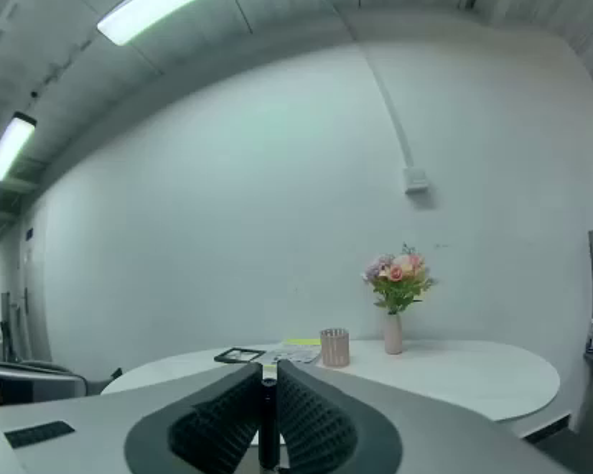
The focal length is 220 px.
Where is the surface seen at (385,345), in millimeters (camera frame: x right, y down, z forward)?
(301, 350, 652)

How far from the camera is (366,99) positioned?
949 mm

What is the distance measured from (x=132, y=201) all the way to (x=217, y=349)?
1.067 metres

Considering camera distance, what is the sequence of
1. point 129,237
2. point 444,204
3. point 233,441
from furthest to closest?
point 129,237, point 444,204, point 233,441

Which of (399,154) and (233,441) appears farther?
(399,154)

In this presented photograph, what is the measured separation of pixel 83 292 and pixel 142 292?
0.744 meters

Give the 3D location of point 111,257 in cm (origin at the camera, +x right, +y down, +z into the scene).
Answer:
(-121.9, 12.2, 113.0)

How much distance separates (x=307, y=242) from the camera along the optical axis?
903mm

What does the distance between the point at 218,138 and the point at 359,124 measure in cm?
71.4

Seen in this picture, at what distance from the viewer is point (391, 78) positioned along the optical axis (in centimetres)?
94.3

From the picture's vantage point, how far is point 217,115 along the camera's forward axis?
1.103 m

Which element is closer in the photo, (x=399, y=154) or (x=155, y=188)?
(x=399, y=154)

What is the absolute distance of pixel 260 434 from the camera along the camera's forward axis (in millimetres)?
87

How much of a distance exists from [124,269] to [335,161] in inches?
53.17

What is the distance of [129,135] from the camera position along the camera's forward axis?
126.2cm

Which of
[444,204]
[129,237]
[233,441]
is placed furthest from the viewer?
[129,237]

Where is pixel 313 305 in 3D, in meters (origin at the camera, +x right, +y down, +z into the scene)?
(0.073, 0.276, 0.859)

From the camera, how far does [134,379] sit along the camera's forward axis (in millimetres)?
488

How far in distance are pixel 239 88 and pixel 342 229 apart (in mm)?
999

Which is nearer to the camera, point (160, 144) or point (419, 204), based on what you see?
point (419, 204)

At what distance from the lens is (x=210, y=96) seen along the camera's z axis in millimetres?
1143

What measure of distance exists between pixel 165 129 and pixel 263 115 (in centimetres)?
67.9

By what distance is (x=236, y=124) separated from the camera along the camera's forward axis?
1068 millimetres
